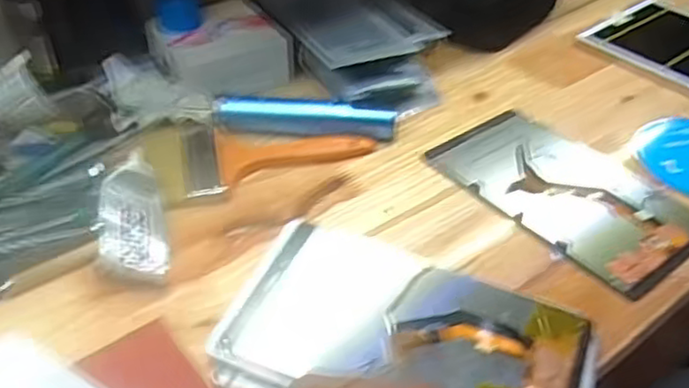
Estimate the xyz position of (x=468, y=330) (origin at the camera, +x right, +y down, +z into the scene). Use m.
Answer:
(0.075, 0.082, 0.402)

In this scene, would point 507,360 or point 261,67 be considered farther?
point 261,67

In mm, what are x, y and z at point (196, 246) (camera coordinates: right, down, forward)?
(-103, 37, 470)

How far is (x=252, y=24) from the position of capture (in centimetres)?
63.4

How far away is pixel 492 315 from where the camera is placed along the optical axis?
409 millimetres

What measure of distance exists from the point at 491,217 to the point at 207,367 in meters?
0.235

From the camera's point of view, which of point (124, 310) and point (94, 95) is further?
point (94, 95)

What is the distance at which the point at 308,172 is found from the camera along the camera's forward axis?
53.1 cm

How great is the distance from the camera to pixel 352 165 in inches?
21.40

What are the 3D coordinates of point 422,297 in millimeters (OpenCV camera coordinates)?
(48, 64, 412)

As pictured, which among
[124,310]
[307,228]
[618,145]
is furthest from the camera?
[618,145]

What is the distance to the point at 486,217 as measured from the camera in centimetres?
50.3

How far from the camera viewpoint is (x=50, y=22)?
0.589m

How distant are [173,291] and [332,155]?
0.581 ft

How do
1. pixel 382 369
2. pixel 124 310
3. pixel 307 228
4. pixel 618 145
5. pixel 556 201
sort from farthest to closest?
pixel 618 145 → pixel 556 201 → pixel 307 228 → pixel 124 310 → pixel 382 369

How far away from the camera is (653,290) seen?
18.00 inches

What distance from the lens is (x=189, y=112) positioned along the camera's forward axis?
566mm

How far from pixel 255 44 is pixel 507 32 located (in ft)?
0.814

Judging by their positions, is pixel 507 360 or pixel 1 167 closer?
pixel 507 360

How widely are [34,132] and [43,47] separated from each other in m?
0.107

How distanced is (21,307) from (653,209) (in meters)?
0.450

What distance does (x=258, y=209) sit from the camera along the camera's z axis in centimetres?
50.1

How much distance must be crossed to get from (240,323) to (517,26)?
17.42 inches
